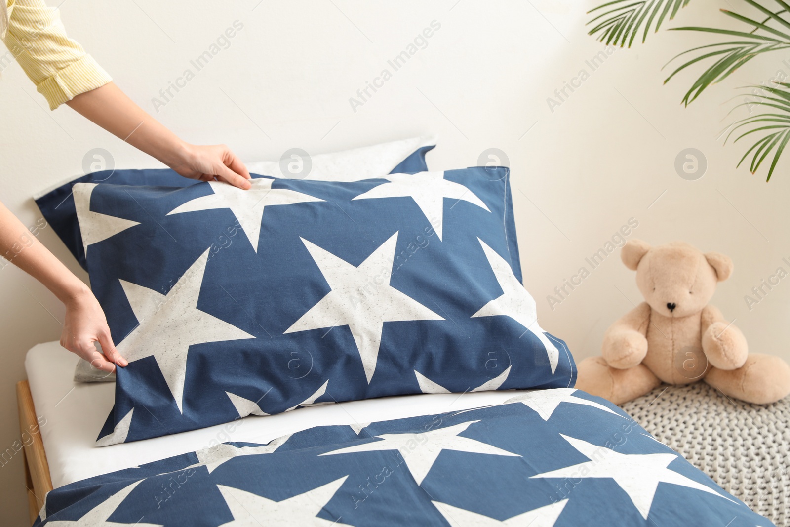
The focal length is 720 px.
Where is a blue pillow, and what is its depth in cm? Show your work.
Pixel: (310, 294)
Endpoints: (101, 302), (524, 290)
Span in the image = sqrt((524 - 101)**2 + (302 - 290)**2) = 423 px
Real span ~ 64.0 cm
Depth = focal length * real span / span in the image = 720 * 64.0 / 423 = 108.9 cm
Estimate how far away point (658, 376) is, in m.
1.566
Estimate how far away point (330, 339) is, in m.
1.066
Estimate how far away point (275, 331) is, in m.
1.049
